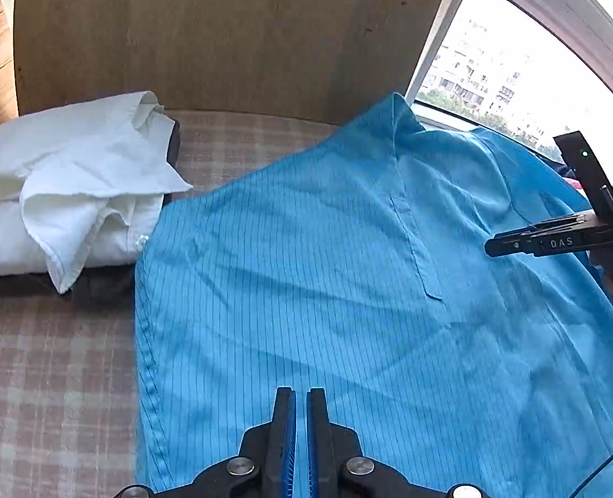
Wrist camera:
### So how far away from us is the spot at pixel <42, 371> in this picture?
In this image, the depth of the spot at pixel <42, 371> is roughly 17.6 centimeters.

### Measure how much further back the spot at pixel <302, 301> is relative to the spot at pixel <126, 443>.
Measured from the camera, the spot at pixel <302, 301> sits behind the spot at pixel <126, 443> by 9.5 centimeters.

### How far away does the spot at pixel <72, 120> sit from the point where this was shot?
Relative to the camera, the spot at pixel <72, 120> sits at a depth of 27.2 centimeters.

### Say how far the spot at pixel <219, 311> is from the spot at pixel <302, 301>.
Taking depth into account, the spot at pixel <219, 311> and the spot at pixel <302, 301> are 6.5 centimeters apart.

